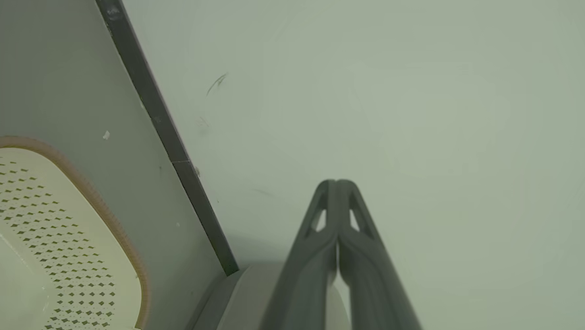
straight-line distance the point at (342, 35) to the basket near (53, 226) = 465mm
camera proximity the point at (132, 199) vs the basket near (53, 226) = the basket near (53, 226)
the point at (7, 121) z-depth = 440mm
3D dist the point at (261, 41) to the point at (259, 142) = 198mm
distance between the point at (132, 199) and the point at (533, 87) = 716mm
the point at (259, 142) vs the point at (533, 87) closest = the point at (533, 87)
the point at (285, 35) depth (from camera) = 530mm
